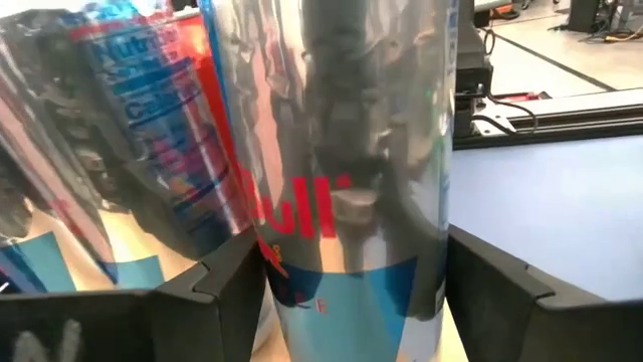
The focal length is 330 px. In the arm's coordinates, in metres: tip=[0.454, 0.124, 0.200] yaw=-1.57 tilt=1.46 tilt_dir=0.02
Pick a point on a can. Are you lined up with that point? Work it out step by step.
Can: pixel (336, 74)
Going straight down, the gripper lands: below the picture
Error right in the picture ~ 0.003 m
Error up in the picture ~ -0.027 m (as if seen from straight overhead; perspective puts the point's pixel above the landing spot)
Picture right, in the arm's axes = (cos(yaw), sin(yaw)) = (cos(-1.57), sin(-1.57)) = (0.001, -1.000)
Picture up, in the arm's axes = (-sin(yaw), cos(yaw)) = (1.000, 0.001)
Move = error right * picture right + error up * picture up = 0.003 * (0.001, -1.000) + (-0.027) * (1.000, 0.001) = (-0.027, -0.003) m
Goal = tip + move = (0.454, 0.124) + (-0.027, -0.003) = (0.427, 0.121) m
Length of the move = sqrt((-0.027)**2 + (-0.003)**2) = 0.027 m
Lined up (within 0.02 m)? 0.027 >= 0.02, so no
